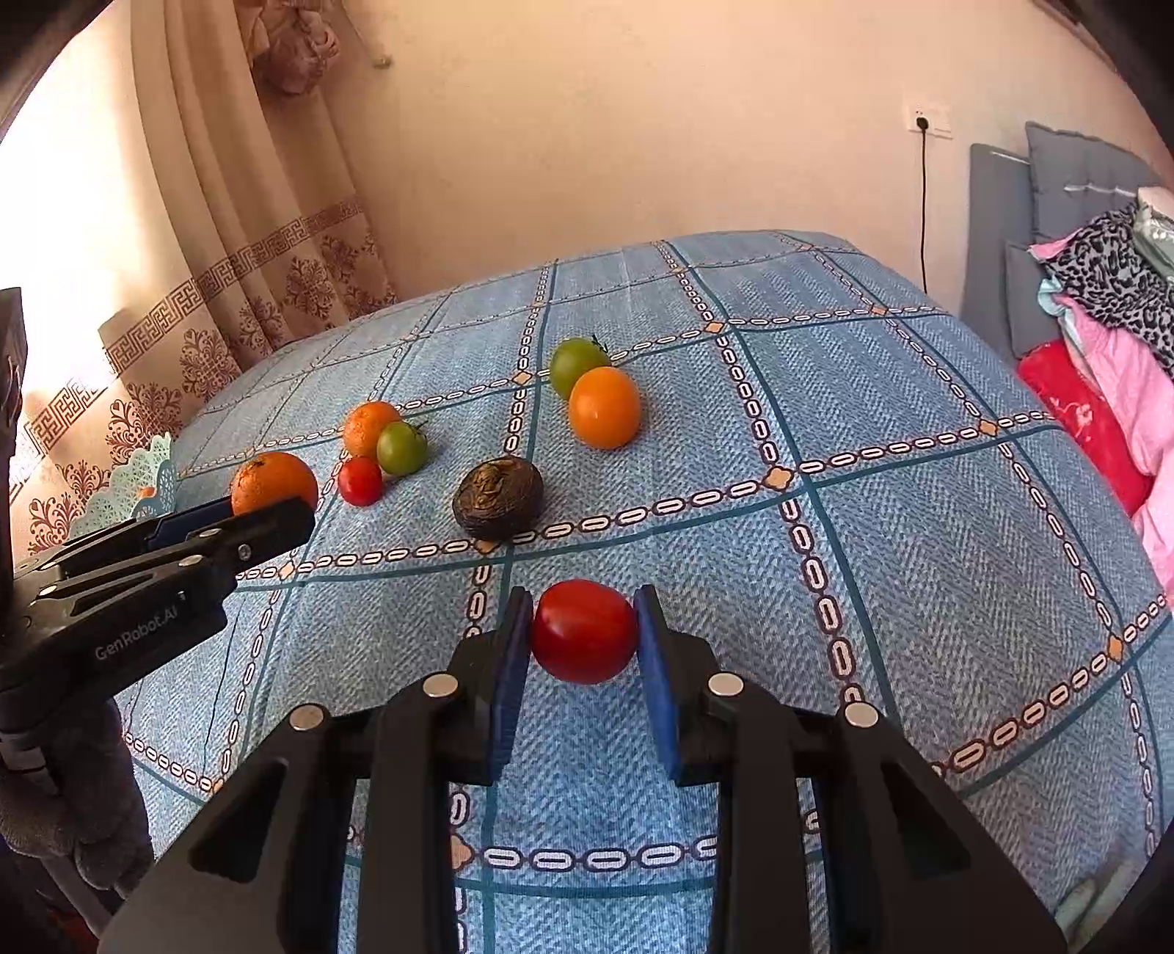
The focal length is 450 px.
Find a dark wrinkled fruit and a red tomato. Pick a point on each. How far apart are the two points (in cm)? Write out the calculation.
Dark wrinkled fruit: at (500, 496), depth ≈ 18.4 cm
Red tomato: at (584, 632), depth ≈ 10.6 cm
Difference across the image ≈ 4.6 cm
Depth difference = 18.4 - 10.6 = 7.8 cm
Straight-line distance = √(difference across the image² + depth difference²) = √(4.6² + 7.8²) = 9.1 cm
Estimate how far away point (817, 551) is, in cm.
14.6
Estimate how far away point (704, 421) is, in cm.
21.3
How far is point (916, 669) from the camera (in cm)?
10.4
